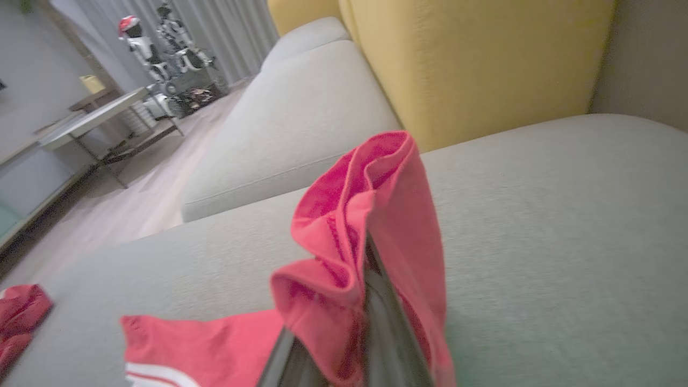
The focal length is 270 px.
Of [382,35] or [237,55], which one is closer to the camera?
[382,35]

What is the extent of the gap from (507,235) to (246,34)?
376.3cm

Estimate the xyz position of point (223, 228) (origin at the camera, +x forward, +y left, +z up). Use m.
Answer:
(0.404, 0.184, -0.020)

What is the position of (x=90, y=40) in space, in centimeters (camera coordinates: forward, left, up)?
(268.3, 273.0, 188.7)

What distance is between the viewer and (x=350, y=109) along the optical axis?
626mm

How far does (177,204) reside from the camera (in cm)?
137.8

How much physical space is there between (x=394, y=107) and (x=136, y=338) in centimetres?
64.8

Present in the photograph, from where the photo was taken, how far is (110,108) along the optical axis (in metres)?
1.659

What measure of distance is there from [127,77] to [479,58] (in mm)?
4106

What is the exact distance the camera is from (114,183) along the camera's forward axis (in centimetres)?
202.5

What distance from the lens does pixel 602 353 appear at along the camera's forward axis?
16.2cm

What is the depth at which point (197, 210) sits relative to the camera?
0.601 meters

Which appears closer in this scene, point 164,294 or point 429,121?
point 164,294

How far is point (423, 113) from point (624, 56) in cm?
30.6

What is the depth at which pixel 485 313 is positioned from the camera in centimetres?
19.9

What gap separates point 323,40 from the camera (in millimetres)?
1435

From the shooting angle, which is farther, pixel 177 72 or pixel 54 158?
pixel 177 72

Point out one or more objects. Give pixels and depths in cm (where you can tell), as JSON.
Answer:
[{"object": "red cloth", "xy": [371, 215]}, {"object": "table", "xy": [91, 119], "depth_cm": 160.9}]
